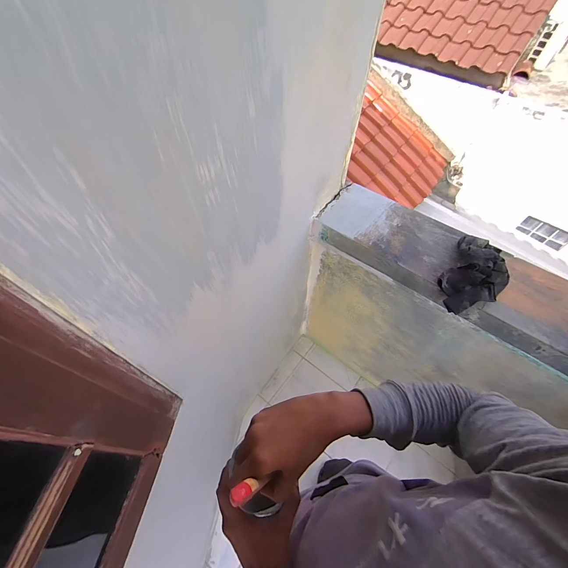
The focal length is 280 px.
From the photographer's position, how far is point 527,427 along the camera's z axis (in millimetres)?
297

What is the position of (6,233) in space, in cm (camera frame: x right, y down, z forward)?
(-22.5, -4.1, 23.0)

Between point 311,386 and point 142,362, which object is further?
point 311,386

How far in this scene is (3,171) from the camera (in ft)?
0.721

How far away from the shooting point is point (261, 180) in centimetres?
53.1

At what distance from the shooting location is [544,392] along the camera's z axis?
32.15 inches

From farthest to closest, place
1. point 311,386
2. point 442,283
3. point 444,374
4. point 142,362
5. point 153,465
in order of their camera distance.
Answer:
1. point 311,386
2. point 444,374
3. point 442,283
4. point 153,465
5. point 142,362

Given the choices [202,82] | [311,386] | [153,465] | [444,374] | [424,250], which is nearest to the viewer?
[202,82]

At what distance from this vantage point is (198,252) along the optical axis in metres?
0.484

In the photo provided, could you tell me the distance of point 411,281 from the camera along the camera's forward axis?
0.763m

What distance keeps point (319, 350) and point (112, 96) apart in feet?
4.853

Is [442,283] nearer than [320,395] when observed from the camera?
No

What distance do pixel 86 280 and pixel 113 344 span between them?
0.353 ft

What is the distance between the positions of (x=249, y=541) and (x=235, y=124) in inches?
22.09

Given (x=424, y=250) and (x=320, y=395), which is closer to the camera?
(x=320, y=395)

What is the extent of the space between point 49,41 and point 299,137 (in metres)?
0.407

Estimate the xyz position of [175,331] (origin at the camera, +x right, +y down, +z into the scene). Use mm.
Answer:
(-200, 88, 524)

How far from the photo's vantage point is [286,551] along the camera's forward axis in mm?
370

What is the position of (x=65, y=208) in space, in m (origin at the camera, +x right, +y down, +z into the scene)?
(-0.210, -0.073, 0.274)

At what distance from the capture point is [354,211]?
864mm

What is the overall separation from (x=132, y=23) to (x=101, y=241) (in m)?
0.209

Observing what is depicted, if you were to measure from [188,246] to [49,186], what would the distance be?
211 millimetres

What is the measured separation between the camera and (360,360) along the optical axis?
55.40 inches
